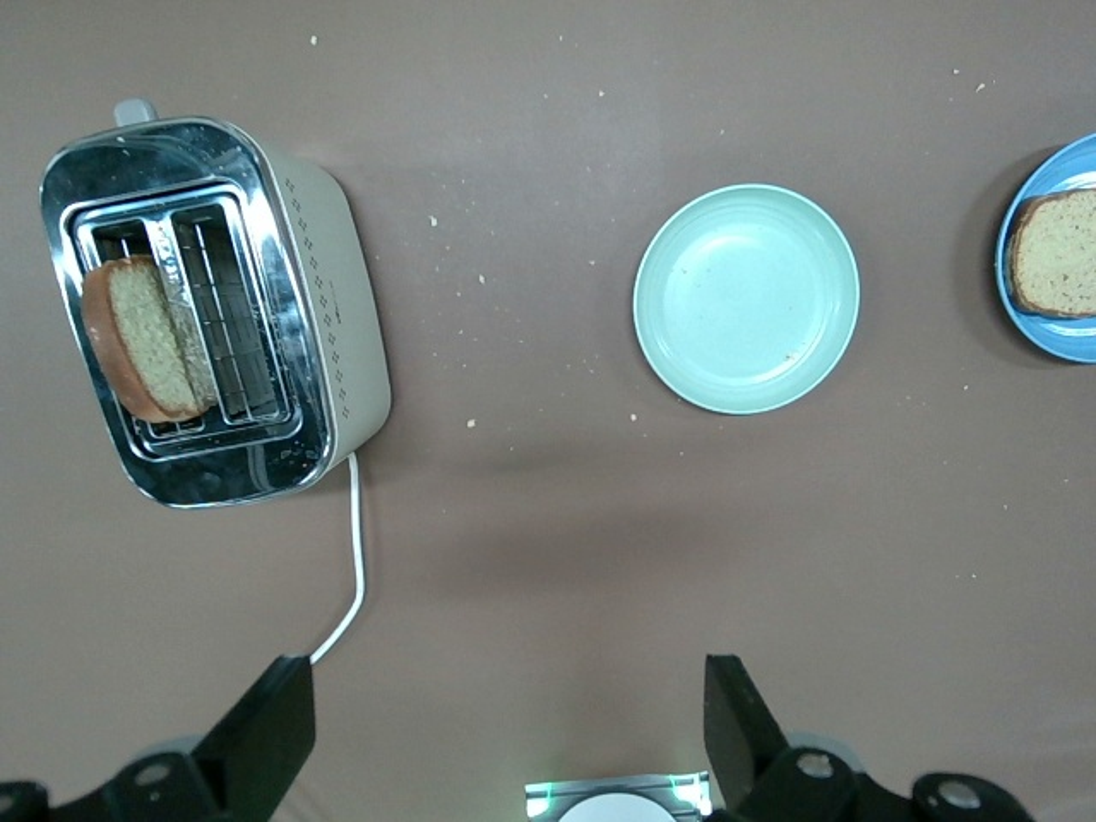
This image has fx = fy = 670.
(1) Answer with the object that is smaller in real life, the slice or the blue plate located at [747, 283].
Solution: the slice
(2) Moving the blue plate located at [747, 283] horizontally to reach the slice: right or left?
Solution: left
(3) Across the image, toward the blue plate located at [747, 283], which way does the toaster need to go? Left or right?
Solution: right
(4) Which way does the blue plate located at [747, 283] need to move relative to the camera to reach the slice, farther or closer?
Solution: closer
